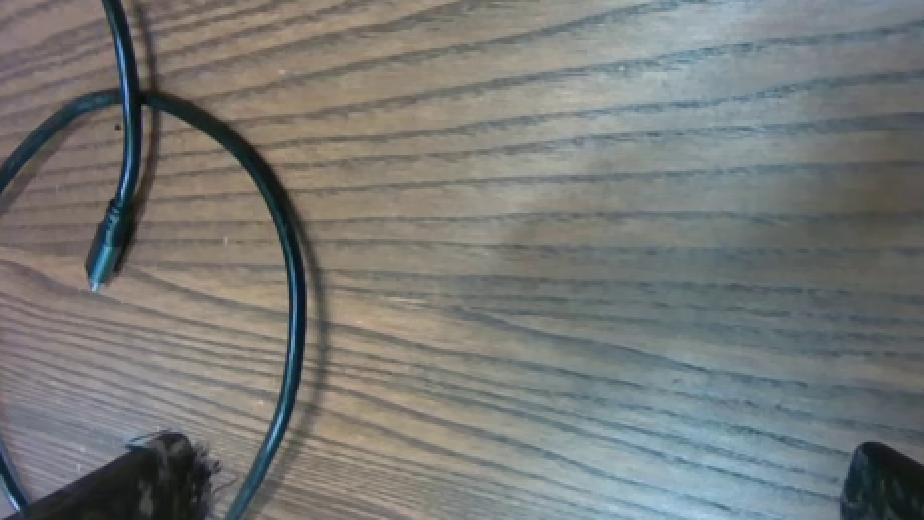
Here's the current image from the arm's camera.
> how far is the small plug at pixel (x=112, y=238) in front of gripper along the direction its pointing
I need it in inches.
5.0
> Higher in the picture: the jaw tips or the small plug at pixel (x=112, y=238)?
the small plug at pixel (x=112, y=238)
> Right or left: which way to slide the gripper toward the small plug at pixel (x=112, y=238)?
left
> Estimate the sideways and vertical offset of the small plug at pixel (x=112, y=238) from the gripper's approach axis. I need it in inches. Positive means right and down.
(-5.8, 0.8)
